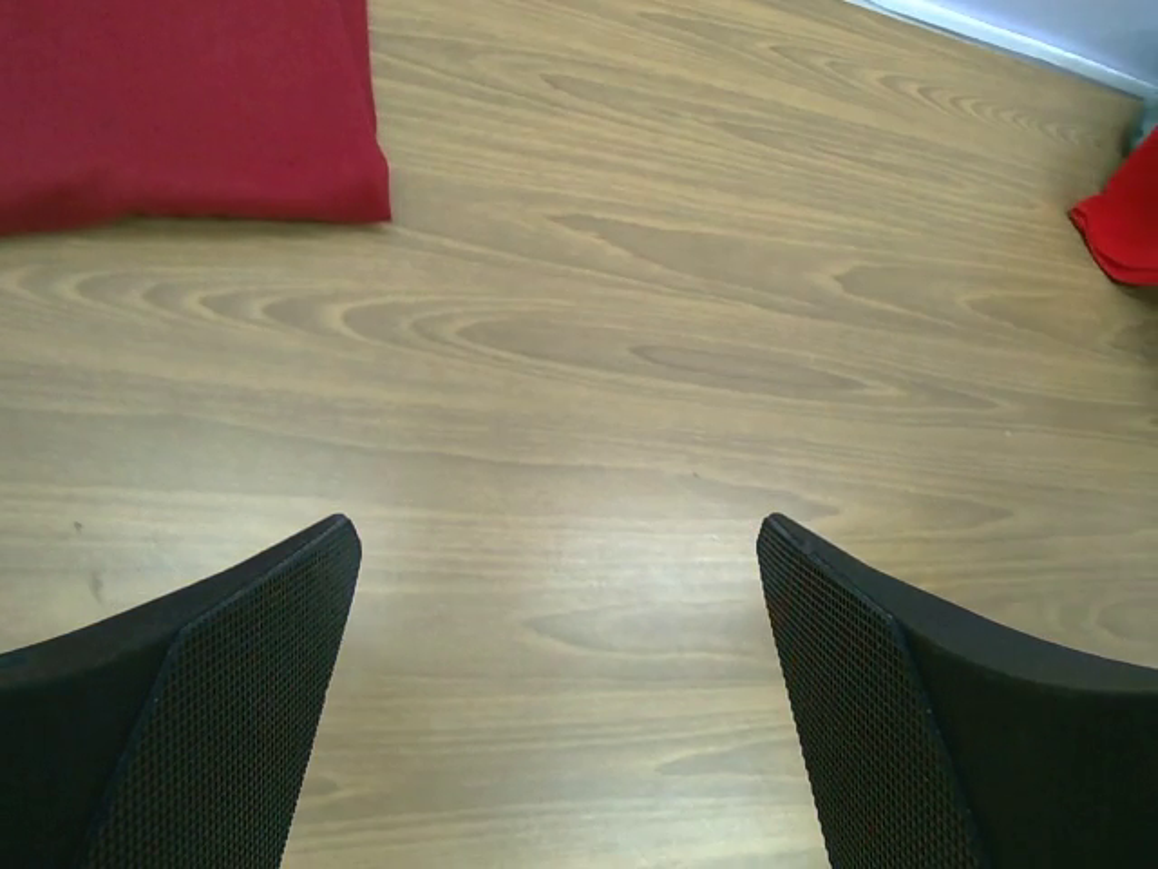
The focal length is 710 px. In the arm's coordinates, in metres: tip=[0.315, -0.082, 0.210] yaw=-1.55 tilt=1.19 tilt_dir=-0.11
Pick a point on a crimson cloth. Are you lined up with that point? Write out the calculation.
Crimson cloth: pixel (147, 107)
Spot straight below the gripper: (435, 600)
Gap right in the picture: about -0.149 m
Gap up in the picture: about 0.217 m
Picture right, in the arm's axes = (cos(yaw), sin(yaw)) = (cos(-1.55), sin(-1.55)) = (0.021, -1.000)
Picture up, in the arm's axes = (-sin(yaw), cos(yaw)) = (1.000, 0.021)
Move = gap right * picture right + gap up * picture up = -0.149 * (0.021, -1.000) + 0.217 * (1.000, 0.021) = (0.214, 0.154) m
New position = tip + move = (0.315, -0.082) + (0.214, 0.154) = (0.529, 0.072) m
Length of the move = sqrt(0.214^2 + 0.154^2) = 0.264 m
Lined up (within 0.02 m)? 0.264 >= 0.02, so no
